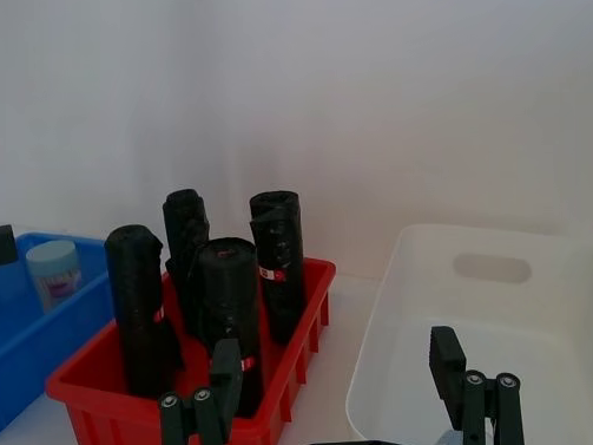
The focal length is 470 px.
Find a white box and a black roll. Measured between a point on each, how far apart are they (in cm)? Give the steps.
White box: at (540, 308), depth ~ 48.2 cm
Black roll: at (275, 210), depth ~ 42.6 cm
Offset across the image ~ 29.0 cm
Depth offset = 48.2 - 42.6 = 5.6 cm
Total distance = sqrt(offset across the image**2 + depth offset**2) = sqrt(29.0**2 + 5.6**2) = 29.5 cm
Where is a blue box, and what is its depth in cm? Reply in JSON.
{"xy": [8, 346], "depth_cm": 38.6}
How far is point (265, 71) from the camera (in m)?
0.55
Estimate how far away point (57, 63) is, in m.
0.62
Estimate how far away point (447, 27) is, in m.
0.48
